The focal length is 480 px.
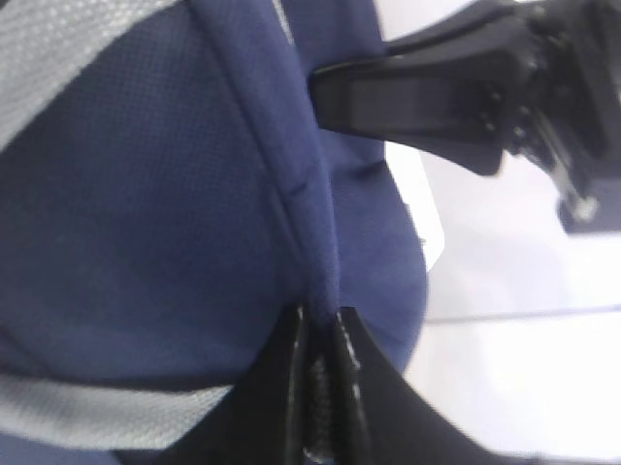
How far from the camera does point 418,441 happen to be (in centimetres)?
6.5

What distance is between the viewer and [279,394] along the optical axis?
0.078 metres

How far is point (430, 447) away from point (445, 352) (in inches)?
42.55

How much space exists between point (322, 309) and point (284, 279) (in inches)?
0.50

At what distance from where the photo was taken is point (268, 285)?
4.67 inches

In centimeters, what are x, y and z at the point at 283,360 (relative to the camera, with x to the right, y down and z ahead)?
(-0.5, 2.7, 8.9)

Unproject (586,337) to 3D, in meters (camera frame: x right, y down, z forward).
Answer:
(0.561, 0.245, 0.979)

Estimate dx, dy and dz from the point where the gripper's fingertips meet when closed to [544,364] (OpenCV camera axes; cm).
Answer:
(48.7, 27.7, 88.5)

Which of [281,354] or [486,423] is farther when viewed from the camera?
[486,423]

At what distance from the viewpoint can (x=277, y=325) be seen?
10.7 centimetres

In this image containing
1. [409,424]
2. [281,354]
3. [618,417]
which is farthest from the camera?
[618,417]

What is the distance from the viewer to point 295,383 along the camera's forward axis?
8.4 cm

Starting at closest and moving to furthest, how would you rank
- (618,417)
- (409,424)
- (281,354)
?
(409,424) < (281,354) < (618,417)

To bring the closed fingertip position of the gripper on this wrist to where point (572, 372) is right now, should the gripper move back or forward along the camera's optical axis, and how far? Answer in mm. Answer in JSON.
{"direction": "forward", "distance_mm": 868}

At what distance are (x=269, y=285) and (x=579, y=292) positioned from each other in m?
1.009

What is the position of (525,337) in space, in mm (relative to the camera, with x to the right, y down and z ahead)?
(454, 255, 1017)

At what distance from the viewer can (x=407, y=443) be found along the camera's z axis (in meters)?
0.065

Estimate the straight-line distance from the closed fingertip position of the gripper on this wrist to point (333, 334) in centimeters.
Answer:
2.0

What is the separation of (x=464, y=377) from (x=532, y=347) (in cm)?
15.7

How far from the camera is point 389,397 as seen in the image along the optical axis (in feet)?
0.255

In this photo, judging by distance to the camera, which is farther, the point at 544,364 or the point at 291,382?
the point at 544,364

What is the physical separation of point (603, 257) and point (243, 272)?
0.980 meters

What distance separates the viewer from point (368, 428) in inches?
2.70

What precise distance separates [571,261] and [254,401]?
0.993m

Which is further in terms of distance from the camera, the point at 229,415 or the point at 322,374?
the point at 322,374

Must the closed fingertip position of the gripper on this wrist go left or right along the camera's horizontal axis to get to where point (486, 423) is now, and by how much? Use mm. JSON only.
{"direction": "right", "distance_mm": 380}

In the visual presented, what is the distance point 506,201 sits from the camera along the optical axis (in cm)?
88.5
